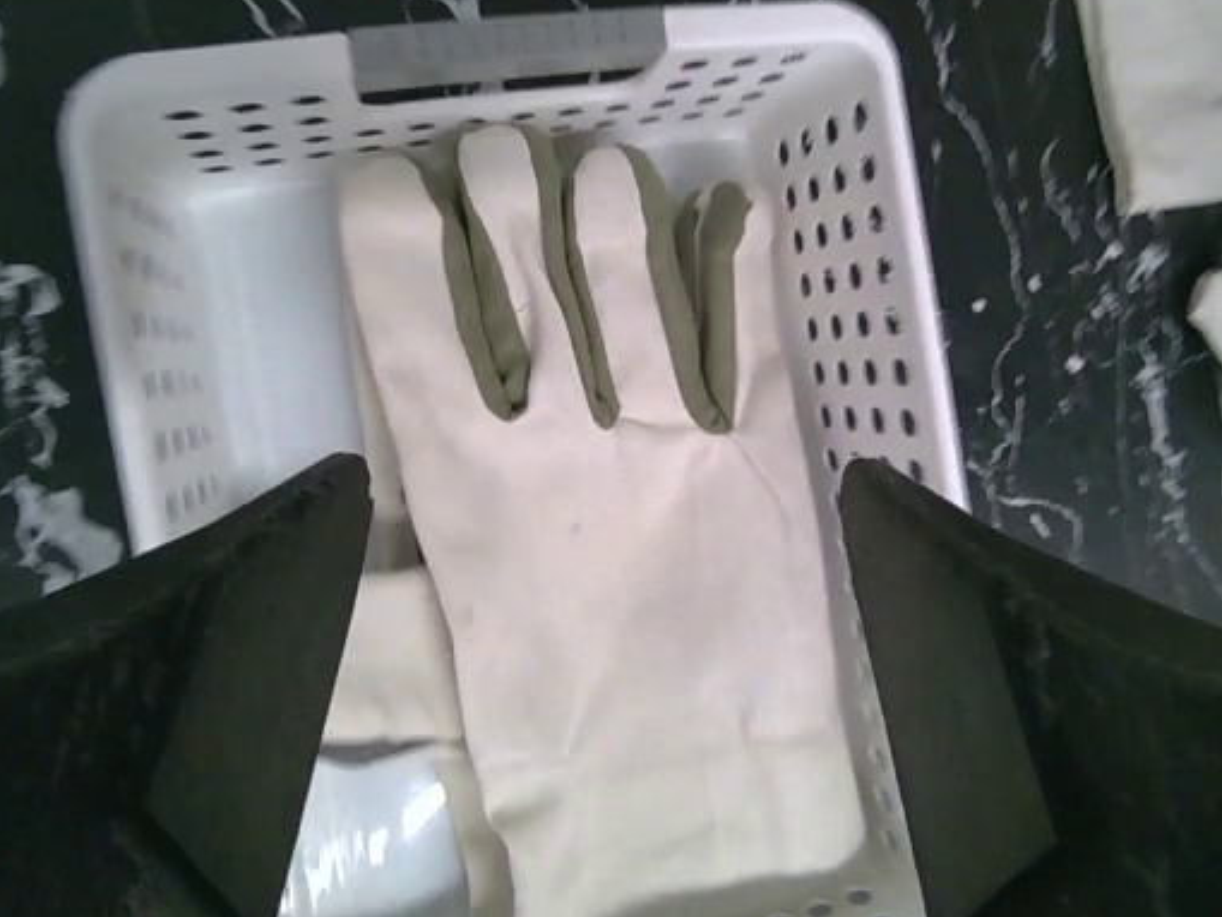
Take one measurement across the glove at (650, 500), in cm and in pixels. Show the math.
Physical size ≈ 12.5 cm
Opposite edges: (426, 552), (803, 465)
Apparent size = √((803 - 426)² + (552 - 465)²) = 387 px
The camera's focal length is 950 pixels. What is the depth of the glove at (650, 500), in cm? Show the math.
Depth = focal length · physical size / apparent size = 950 · 12.5 / 387 = 30.7 cm
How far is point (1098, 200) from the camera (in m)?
0.37
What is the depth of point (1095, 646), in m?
0.07
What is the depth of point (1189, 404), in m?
0.38
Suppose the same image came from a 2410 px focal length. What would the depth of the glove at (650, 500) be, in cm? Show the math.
Depth = focal length · physical size / apparent size = 2410 · 12.5 / 387 = 77.8 cm
